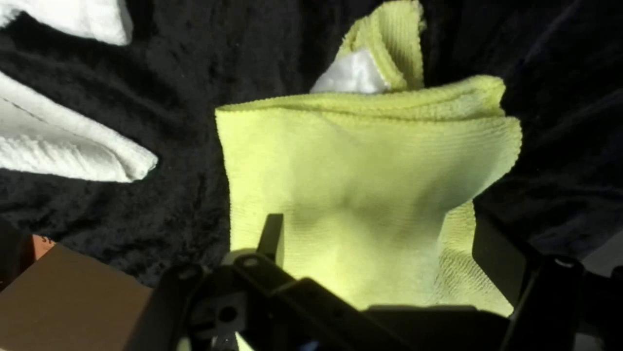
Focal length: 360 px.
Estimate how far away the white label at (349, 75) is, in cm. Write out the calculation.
Real size ≈ 1.5 cm
Opposite edges: (349, 92), (350, 54)
Apparent size = √((350 - 349)² + (92 - 54)²) = 38 px
Depth = focal length · real size / apparent size = 360 · 1.5 / 38 = 14.2 cm
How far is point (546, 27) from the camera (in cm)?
14.7
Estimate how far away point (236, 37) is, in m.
0.168
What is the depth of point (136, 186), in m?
0.223
